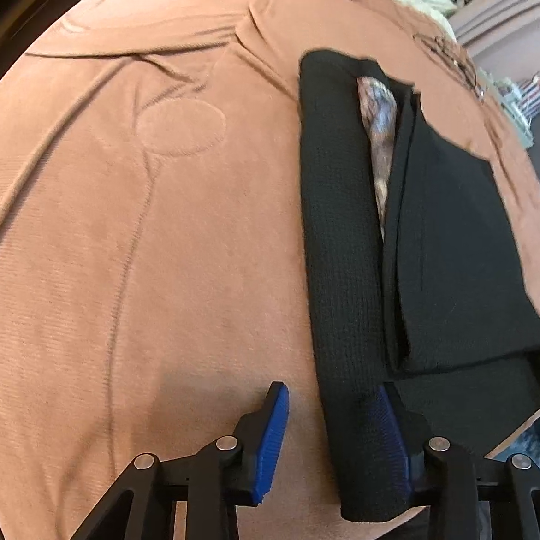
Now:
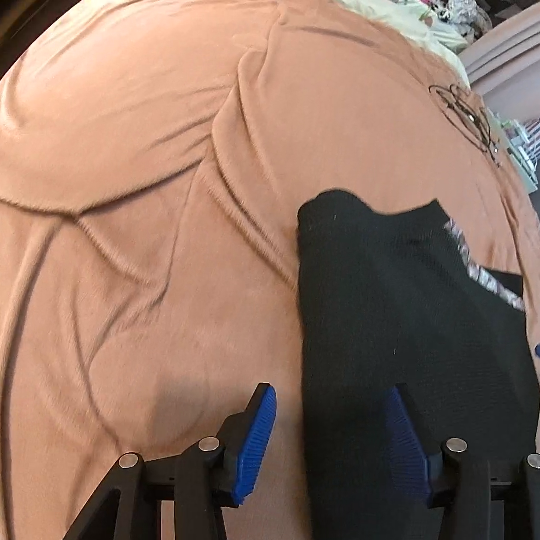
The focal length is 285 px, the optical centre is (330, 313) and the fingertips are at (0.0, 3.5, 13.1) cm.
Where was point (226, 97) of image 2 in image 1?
[243, 18]
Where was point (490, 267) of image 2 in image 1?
[468, 150]
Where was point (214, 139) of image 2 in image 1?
[236, 34]
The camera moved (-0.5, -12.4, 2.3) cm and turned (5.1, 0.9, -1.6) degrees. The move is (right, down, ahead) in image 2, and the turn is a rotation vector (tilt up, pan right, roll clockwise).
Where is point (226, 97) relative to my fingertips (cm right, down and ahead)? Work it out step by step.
Match in image 1: (243, 18)
Lens distortion: too large to triangulate
Depth by eye ≈ 15.8 cm
Right of the camera ≈ -7.8 cm
Down from the camera ≈ -16.2 cm
Offset = (right, down, depth) − fingertips = (-7.8, -16.2, 15.8) − (0.0, 3.5, 13.1) = (-7.8, -19.7, 2.7) cm
Between the fingers? no
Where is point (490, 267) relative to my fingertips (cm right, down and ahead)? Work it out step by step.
Match in image 1: (468, 150)
Lens distortion: too large to triangulate
Depth by eye ≈ 29.5 cm
Right of the camera ≈ 19.0 cm
Down from the camera ≈ -5.4 cm
Offset = (right, down, depth) − fingertips = (19.0, -5.4, 29.5) − (0.0, 3.5, 13.1) = (19.0, -8.9, 16.4) cm
Between the fingers? no
